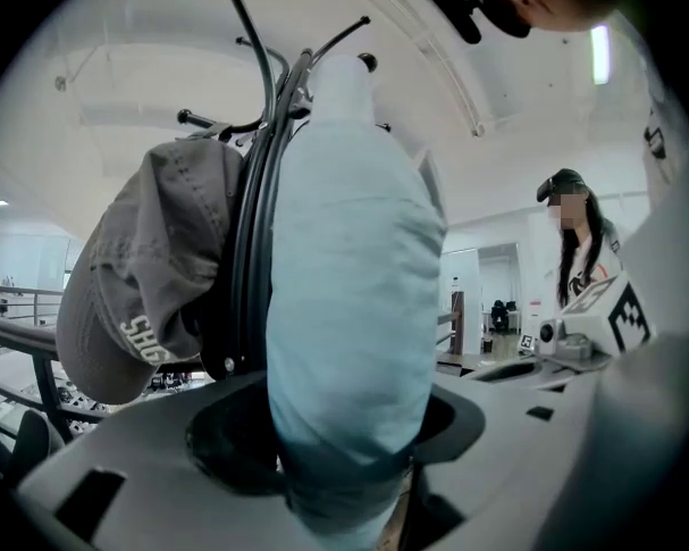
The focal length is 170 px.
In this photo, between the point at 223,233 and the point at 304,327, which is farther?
the point at 223,233

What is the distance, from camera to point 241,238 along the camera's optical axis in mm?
131

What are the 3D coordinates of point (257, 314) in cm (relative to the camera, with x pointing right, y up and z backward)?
(-7.7, -3.4, -13.8)

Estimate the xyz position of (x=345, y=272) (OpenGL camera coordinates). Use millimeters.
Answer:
(0, 1, -63)

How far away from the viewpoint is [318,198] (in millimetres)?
69

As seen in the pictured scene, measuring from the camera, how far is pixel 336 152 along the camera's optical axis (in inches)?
2.74

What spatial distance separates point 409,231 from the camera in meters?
0.068

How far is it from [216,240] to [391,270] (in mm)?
131

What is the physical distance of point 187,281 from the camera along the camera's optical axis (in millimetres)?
86

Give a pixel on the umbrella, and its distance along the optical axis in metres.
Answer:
(352, 294), 0.062 metres

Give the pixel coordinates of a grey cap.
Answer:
(145, 283)

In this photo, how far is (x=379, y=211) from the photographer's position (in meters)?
0.066

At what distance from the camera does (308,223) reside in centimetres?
6.9

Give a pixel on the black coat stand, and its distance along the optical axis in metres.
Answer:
(253, 205), 0.140 metres

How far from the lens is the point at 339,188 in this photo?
0.068 metres

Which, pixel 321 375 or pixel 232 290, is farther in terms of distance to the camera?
pixel 232 290

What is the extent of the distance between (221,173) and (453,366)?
1.120 m

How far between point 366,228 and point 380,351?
47 mm

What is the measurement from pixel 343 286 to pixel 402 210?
3.9 centimetres

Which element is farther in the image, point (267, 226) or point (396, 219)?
point (267, 226)
